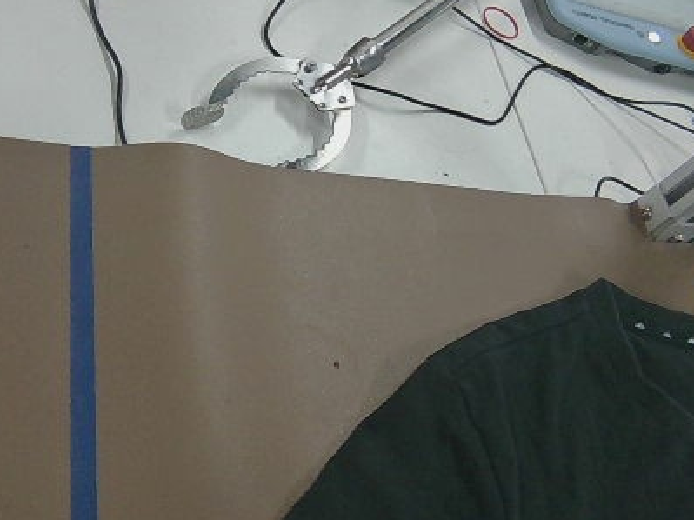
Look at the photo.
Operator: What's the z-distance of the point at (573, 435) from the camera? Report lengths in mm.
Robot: 435 mm.
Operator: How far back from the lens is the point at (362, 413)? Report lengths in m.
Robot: 0.39 m.
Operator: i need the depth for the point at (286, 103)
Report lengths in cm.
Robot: 62 cm.
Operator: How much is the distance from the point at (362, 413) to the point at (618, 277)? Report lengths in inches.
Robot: 8 in.
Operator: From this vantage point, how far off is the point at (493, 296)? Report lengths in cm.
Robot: 47 cm.
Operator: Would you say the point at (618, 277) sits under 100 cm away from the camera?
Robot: Yes.
